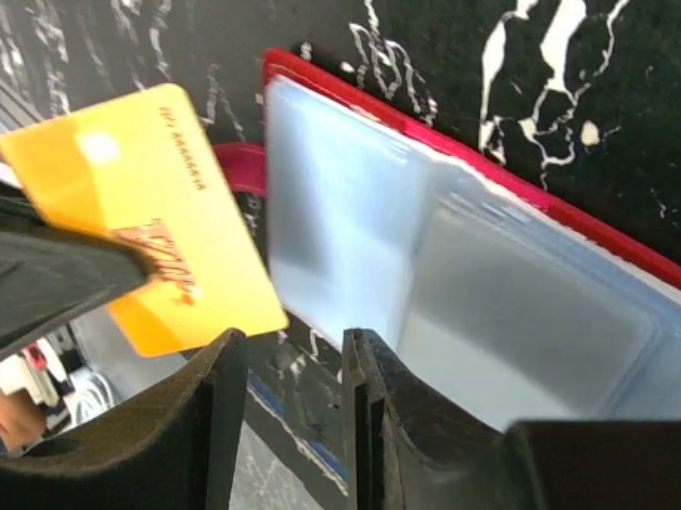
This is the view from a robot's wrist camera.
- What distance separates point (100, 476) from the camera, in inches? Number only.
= 2.0
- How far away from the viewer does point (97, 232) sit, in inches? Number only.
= 6.6
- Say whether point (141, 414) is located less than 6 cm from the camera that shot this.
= no
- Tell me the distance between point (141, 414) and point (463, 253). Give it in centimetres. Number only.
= 8.8
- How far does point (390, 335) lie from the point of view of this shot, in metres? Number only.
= 0.187
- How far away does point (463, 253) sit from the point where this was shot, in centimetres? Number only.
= 14.6
